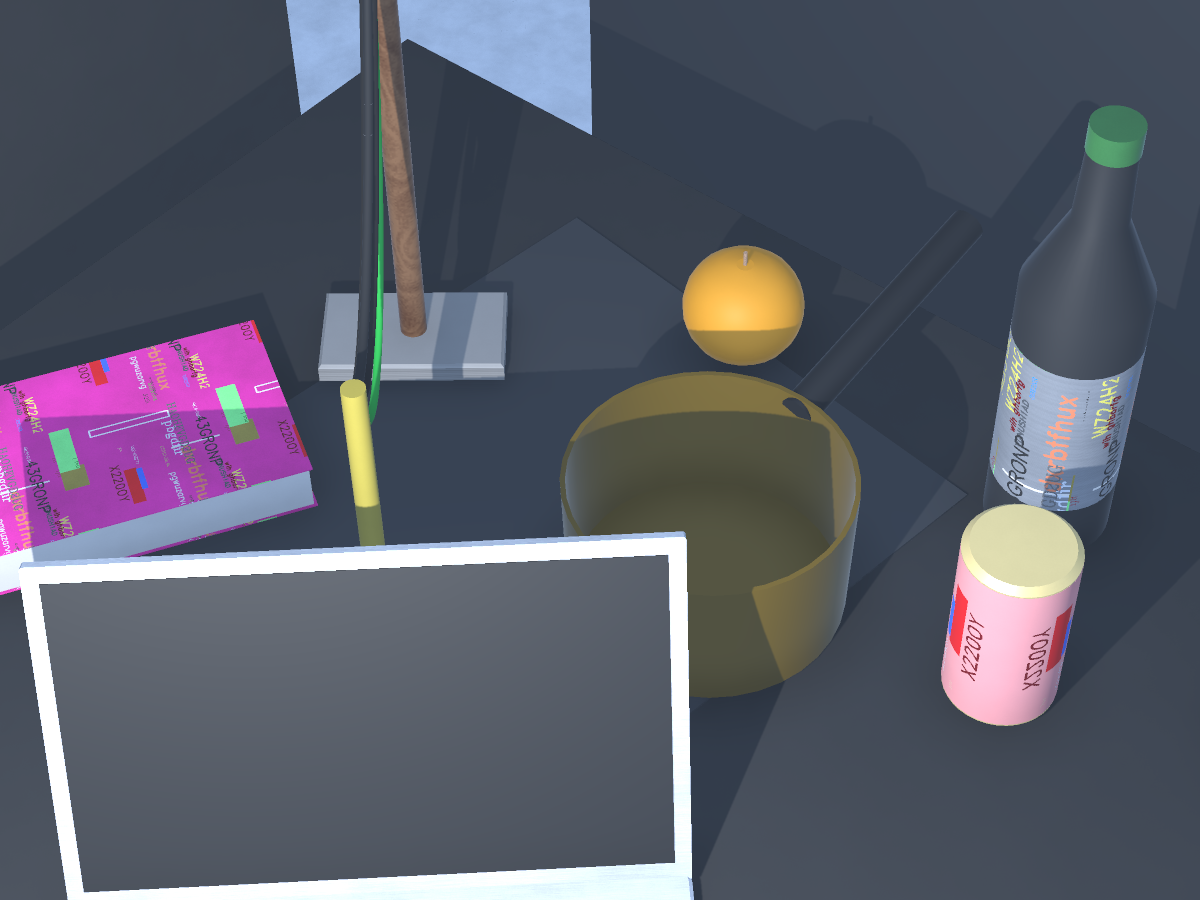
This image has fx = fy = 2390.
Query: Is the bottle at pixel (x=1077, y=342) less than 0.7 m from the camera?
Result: no
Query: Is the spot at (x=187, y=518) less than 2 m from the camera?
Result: yes
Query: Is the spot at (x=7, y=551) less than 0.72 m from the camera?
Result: no
